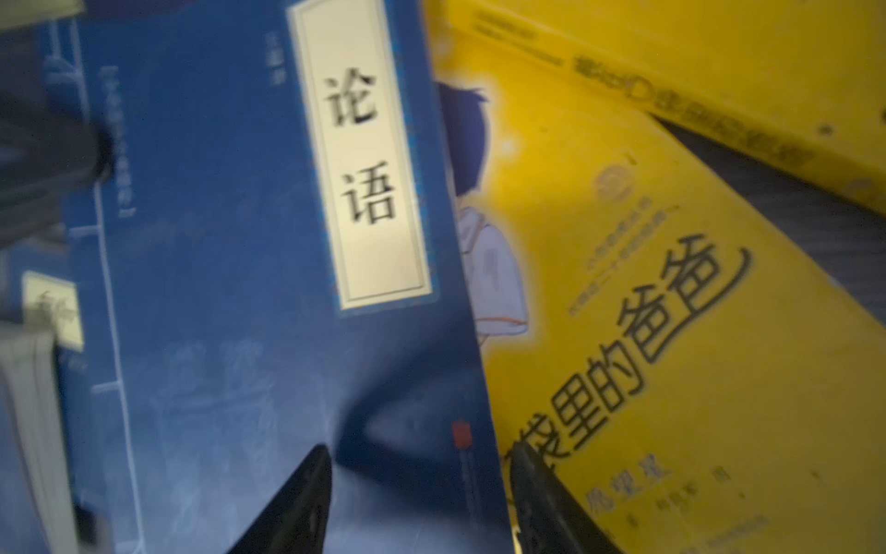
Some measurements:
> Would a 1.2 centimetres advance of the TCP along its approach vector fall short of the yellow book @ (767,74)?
Yes
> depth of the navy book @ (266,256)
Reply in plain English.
In camera coordinates, the navy book @ (266,256) has a depth of 10.0 centimetres.
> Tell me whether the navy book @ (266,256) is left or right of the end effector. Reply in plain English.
The navy book @ (266,256) lies to the gripper's left.
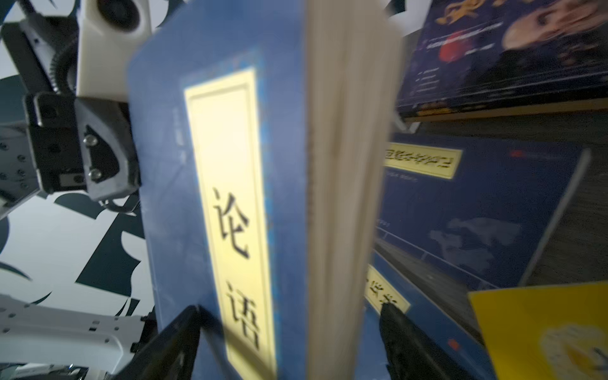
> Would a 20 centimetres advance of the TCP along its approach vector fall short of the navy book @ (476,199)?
No
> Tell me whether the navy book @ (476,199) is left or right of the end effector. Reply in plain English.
The navy book @ (476,199) lies to the gripper's right.
